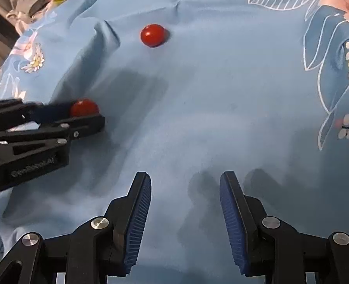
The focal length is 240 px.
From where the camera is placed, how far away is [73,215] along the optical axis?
18.3 cm

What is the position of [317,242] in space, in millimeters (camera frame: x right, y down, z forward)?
(50, 37, 69)

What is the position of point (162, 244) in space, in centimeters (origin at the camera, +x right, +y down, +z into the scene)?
(-0.9, 6.7, 14.7)

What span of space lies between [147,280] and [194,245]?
37 millimetres

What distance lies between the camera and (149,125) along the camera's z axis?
205mm

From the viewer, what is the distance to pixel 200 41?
0.237 m

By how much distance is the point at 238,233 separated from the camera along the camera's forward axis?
80 millimetres

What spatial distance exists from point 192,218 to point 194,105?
0.094 meters

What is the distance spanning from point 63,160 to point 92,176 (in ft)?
0.163

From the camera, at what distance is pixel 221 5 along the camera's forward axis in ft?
0.746

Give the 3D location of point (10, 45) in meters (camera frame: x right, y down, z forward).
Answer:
(-0.981, -0.533, 1.091)

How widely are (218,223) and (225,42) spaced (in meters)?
0.172

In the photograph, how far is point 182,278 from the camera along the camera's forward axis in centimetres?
12.6

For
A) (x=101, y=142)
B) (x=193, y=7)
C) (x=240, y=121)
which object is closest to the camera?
(x=240, y=121)

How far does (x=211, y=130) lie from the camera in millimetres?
181

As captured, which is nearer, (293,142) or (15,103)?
(293,142)

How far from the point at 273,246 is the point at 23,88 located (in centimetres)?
38.4

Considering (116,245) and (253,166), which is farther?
(253,166)

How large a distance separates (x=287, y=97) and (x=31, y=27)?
0.598 m

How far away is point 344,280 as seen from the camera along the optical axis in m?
0.047

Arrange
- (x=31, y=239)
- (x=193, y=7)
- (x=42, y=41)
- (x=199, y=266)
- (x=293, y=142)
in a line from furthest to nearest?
(x=42, y=41) > (x=193, y=7) > (x=293, y=142) > (x=199, y=266) > (x=31, y=239)

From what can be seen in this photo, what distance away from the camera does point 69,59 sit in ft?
0.955

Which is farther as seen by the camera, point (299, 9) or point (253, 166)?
point (299, 9)
